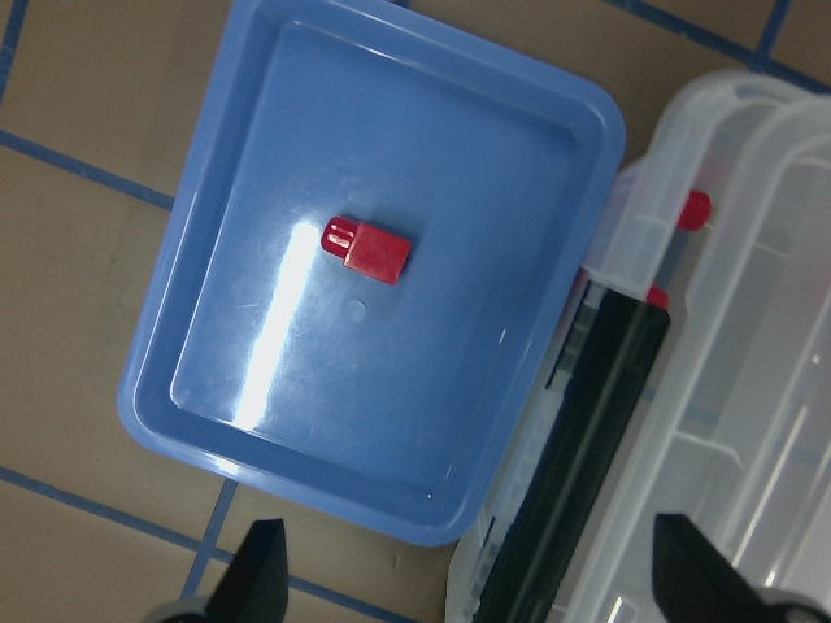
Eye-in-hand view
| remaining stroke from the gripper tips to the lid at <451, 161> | 274 millimeters |
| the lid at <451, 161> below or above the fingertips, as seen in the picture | above |
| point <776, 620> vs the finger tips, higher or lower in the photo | lower |
